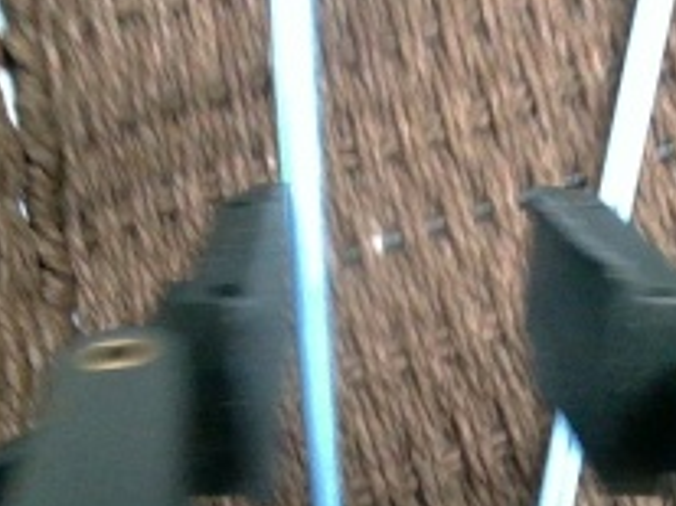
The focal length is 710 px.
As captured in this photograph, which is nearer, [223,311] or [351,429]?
[223,311]

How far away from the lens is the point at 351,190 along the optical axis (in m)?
0.170

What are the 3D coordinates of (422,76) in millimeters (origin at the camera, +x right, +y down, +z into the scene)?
(21, -43, 176)

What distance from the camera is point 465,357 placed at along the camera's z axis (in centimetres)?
16.1

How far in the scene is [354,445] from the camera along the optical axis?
15.7cm

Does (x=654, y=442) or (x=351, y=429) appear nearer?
(x=654, y=442)

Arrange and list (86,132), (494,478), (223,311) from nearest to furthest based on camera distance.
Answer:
(223,311), (494,478), (86,132)

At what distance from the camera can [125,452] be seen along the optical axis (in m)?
0.061

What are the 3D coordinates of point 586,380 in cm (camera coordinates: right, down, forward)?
(3.1, 1.6, 8.6)

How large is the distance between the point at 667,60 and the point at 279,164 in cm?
9.9

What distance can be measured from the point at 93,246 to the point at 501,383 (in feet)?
0.330

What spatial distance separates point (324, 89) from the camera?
0.176m

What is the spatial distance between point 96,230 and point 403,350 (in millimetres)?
78

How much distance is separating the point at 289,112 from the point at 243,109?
11 millimetres

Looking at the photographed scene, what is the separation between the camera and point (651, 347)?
0.079 metres

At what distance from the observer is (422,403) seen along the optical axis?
6.26 inches

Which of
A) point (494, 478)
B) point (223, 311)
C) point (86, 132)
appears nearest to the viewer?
point (223, 311)

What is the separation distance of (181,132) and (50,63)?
0.121 feet

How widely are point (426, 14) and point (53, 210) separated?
0.335 feet

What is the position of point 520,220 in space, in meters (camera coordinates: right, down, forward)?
(0.044, -0.008, 0.168)

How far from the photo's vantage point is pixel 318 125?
17.4 cm

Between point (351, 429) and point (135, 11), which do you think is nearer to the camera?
point (351, 429)

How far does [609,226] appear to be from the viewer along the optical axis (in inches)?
3.77
